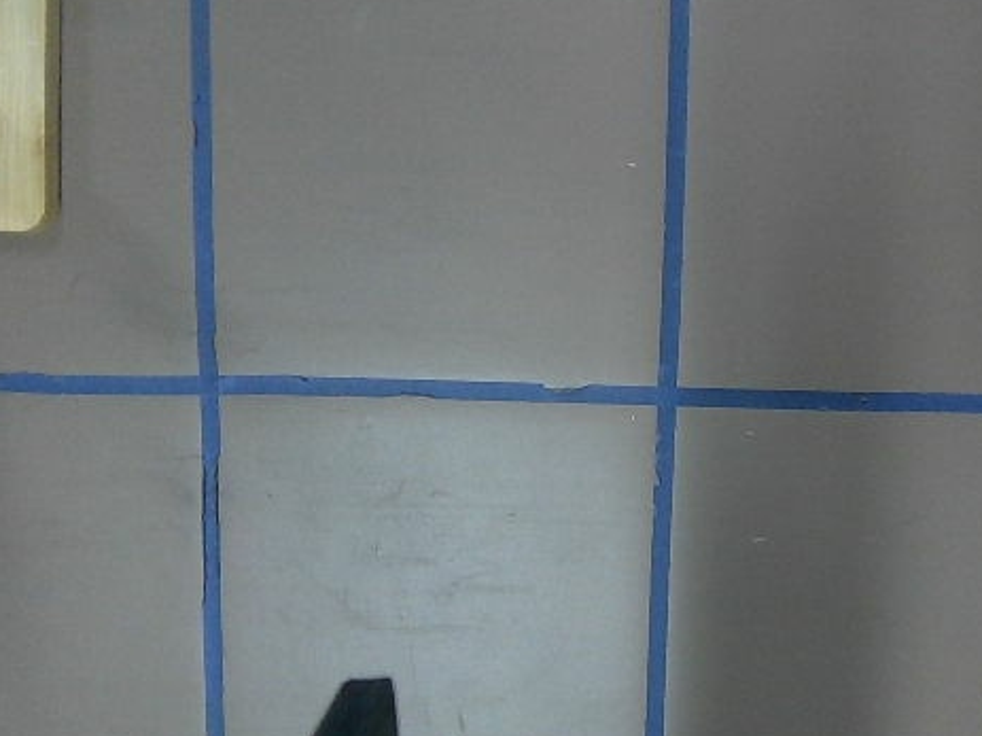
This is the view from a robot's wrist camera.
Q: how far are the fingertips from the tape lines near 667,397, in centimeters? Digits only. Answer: 36.2
